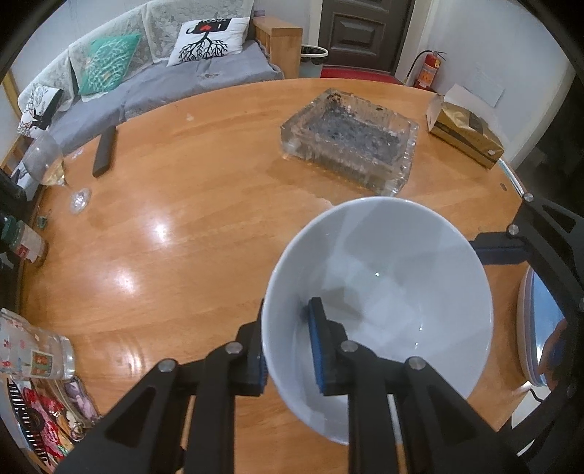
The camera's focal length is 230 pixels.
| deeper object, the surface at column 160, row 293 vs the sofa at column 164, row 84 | sofa at column 164, row 84 |
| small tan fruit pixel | No small tan fruit in view |
